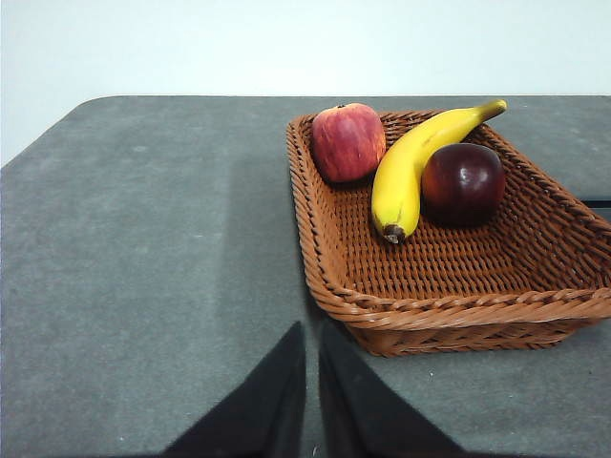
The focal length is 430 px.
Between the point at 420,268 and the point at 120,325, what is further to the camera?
the point at 420,268

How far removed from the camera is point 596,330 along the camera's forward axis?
28.5 centimetres

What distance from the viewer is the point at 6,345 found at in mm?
263

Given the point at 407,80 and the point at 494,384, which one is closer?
the point at 494,384

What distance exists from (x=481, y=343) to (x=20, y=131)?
0.757 meters

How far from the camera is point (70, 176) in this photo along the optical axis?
0.451m

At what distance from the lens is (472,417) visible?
230mm

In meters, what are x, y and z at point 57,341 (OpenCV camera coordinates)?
(-0.156, 0.069, 0.267)

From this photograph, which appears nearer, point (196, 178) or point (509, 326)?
point (509, 326)

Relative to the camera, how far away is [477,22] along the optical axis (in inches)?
26.63

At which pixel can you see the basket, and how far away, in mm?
(449, 311), 212 mm

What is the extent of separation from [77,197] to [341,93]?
0.452m

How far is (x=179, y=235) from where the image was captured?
0.366 meters

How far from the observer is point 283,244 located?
0.358 m

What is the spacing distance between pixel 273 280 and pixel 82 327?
0.417 feet

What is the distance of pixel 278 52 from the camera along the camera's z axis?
0.674m

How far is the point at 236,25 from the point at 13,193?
1.286 feet

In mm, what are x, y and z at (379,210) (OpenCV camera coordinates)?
(51, -15, 333)
